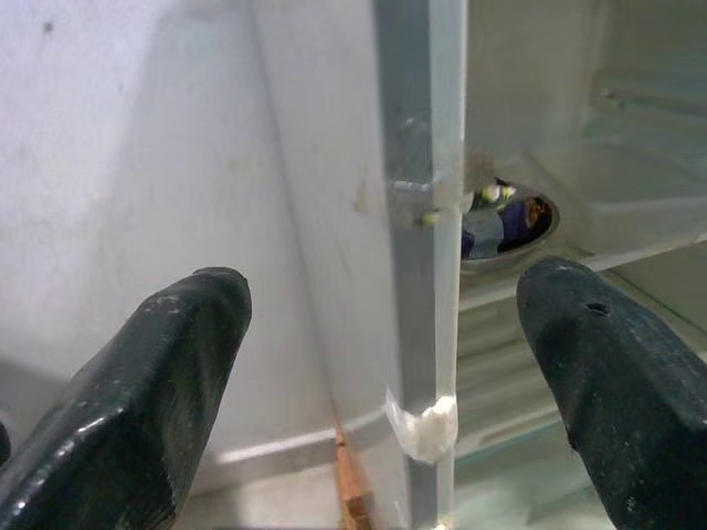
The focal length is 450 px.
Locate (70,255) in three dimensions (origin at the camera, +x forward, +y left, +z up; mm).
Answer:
(585, 374, 11)

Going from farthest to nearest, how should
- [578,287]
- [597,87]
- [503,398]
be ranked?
[597,87] → [503,398] → [578,287]

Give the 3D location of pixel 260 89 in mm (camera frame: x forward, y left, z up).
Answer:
(533, 114, 207)

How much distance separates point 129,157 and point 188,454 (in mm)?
553

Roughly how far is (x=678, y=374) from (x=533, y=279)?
0.04m

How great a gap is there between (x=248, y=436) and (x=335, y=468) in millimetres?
191

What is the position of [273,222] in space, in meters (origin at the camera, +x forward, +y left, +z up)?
(0.626, 0.116, 0.058)

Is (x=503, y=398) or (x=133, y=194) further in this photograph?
(x=133, y=194)

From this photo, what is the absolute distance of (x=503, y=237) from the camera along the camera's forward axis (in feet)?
1.19

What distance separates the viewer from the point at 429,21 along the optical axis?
14.3cm

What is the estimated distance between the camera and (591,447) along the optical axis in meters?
0.07

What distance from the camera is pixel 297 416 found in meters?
0.85

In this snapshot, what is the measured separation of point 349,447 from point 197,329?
65.2 cm

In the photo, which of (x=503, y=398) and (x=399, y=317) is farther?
(x=503, y=398)

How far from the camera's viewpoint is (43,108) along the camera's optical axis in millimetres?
494

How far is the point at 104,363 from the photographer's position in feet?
0.20

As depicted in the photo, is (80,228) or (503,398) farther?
(80,228)

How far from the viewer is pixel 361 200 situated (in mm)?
212

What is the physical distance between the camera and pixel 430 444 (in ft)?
0.84

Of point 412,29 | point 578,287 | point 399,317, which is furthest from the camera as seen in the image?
point 399,317

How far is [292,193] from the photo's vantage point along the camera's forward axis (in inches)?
22.40

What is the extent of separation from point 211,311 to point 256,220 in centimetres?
55.4

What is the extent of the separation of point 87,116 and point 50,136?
4.8cm
